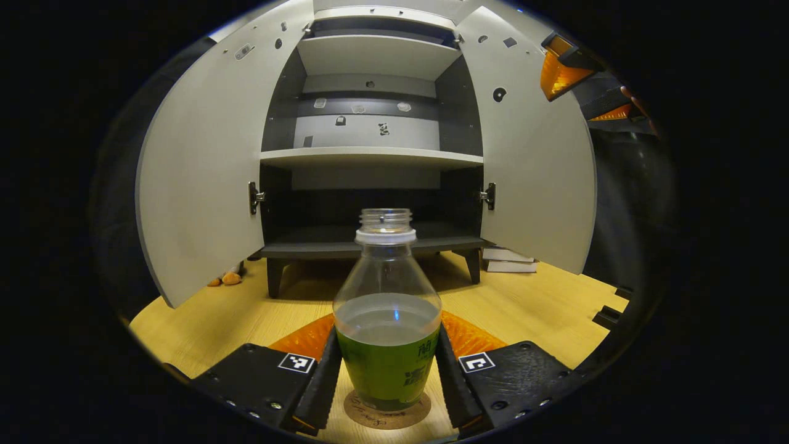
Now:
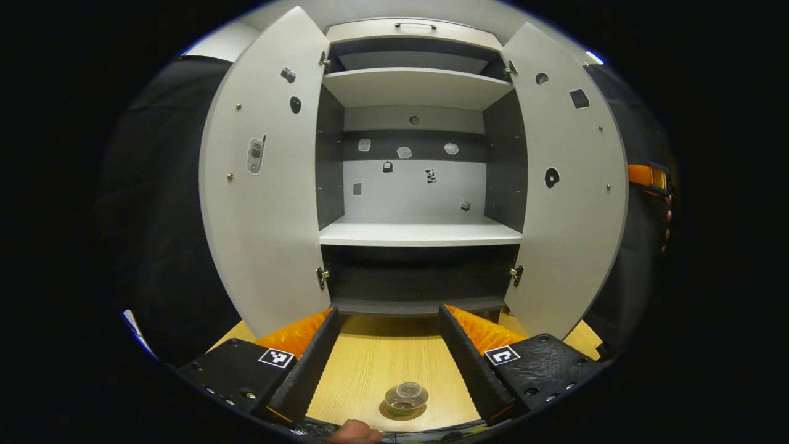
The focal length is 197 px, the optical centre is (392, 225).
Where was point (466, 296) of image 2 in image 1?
[435, 236]
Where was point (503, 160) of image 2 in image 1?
[454, 109]
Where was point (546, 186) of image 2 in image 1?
[495, 101]
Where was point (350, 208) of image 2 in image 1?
hidden
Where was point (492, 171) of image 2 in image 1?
[445, 127]
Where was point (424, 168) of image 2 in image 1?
[377, 122]
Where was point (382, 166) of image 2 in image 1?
[335, 120]
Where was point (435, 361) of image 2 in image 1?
hidden
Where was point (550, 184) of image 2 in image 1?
[498, 98]
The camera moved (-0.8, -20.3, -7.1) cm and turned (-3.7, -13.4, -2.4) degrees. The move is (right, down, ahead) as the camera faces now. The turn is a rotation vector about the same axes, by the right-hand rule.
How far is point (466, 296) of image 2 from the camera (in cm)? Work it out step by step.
Same point in image 1: (435, 236)
Lens distortion: too large to triangulate
Depth ≈ 46.1 cm
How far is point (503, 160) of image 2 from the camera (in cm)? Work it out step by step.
Same point in image 1: (454, 109)
Lens distortion: too large to triangulate
Depth ≈ 45.6 cm
